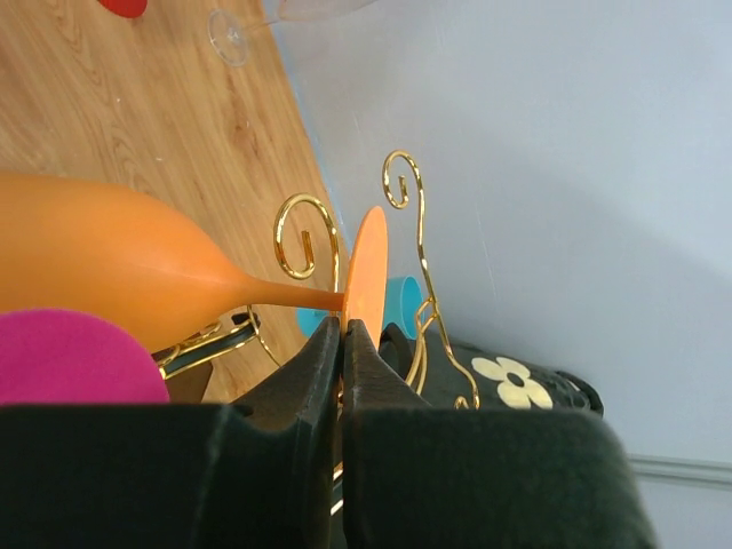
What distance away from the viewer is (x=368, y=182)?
72.6 cm

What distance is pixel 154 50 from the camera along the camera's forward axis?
1.540ft

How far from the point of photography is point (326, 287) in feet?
2.368

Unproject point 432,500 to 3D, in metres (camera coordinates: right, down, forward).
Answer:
(0.005, 0.016, 0.030)

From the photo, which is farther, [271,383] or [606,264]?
[606,264]

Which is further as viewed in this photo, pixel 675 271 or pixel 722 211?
pixel 675 271

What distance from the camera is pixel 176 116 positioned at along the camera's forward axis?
488 millimetres

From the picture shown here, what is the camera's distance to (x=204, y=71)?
1.739 ft

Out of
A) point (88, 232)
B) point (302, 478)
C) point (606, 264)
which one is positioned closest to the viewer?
point (302, 478)

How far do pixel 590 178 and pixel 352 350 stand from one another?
59.7 centimetres

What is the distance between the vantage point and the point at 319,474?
0.068 m

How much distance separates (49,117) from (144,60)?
0.130 meters

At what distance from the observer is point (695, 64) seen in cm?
50.1

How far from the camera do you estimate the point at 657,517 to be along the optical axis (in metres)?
0.702

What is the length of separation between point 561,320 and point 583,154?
270mm

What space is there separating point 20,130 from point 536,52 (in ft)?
1.816

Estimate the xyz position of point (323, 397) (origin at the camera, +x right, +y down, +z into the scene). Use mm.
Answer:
(-7, 24, 84)
